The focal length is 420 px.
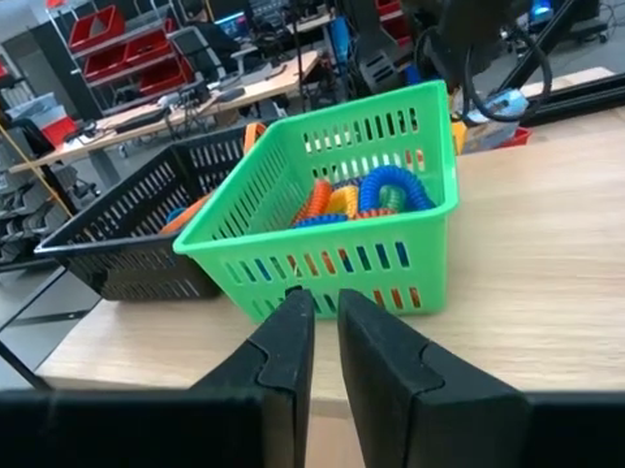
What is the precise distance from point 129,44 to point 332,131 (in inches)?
189.58

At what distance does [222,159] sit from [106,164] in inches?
101.91

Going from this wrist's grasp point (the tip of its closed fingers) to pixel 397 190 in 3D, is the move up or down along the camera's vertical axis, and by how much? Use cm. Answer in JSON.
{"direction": "up", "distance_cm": 4.3}

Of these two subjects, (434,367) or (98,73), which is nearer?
(434,367)

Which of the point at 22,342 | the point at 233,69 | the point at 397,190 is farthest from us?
the point at 233,69

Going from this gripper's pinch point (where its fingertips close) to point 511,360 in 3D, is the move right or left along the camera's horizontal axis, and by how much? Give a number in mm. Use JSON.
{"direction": "right", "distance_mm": 67}

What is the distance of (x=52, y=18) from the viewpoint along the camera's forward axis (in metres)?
4.38

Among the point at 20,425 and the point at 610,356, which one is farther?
the point at 610,356

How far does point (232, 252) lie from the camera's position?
0.18m

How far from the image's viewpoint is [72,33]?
4404mm

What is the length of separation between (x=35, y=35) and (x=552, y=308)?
19.139ft

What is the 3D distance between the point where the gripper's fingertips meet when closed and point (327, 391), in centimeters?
6.4

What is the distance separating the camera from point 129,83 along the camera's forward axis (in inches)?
175.69

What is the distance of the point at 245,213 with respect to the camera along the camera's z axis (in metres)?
0.23

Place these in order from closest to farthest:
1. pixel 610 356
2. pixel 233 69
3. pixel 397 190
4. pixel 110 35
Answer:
1. pixel 610 356
2. pixel 397 190
3. pixel 233 69
4. pixel 110 35

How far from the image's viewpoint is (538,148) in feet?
0.90

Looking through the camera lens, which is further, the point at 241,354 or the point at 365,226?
the point at 365,226

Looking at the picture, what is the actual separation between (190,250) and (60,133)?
271.8cm

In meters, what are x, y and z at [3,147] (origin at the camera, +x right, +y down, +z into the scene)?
(-1.786, -0.501, 2.318)

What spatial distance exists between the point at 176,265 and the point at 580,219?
0.669ft

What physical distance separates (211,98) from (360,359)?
2205 mm

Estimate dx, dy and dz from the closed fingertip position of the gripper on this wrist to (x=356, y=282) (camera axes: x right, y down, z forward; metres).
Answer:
(0.014, 0.000, 0.067)

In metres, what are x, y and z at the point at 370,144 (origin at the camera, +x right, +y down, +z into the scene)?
(0.037, -0.058, 0.279)

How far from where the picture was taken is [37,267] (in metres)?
2.91

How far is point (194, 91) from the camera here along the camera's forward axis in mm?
2119

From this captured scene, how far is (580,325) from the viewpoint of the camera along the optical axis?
0.524 ft

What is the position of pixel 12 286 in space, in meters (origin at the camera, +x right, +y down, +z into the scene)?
(-2.110, 0.371, 2.819)
